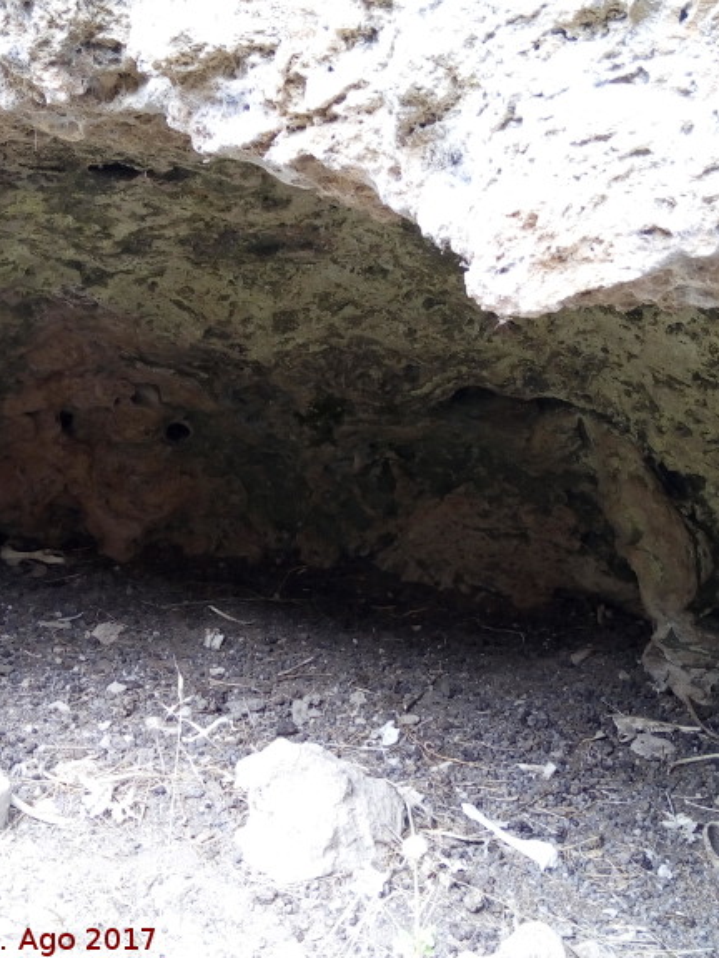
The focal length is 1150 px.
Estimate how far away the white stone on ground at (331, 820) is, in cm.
168.1
